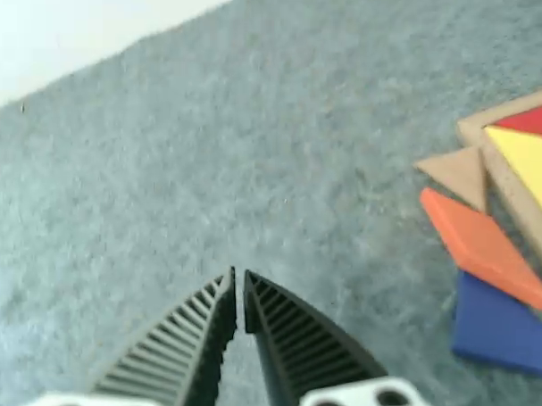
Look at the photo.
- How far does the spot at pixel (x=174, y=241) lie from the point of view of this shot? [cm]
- Approx. 22.9cm.
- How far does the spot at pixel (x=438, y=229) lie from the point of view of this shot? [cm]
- Approx. 19.1cm.
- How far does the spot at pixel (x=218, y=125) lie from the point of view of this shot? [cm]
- Approx. 26.5cm.
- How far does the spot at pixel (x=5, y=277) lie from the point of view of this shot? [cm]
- Approx. 24.6cm.
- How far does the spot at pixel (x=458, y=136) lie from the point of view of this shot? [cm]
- Approx. 21.5cm.
